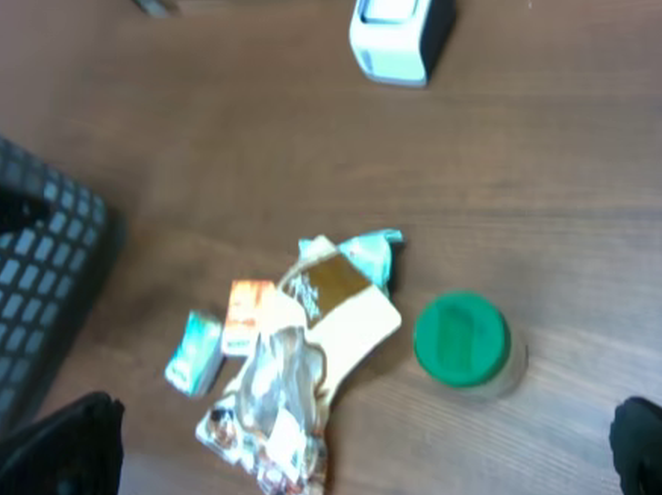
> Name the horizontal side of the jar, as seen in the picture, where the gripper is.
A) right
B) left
B
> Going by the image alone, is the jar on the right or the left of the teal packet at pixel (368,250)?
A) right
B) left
A
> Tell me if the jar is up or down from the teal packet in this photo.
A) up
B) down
B
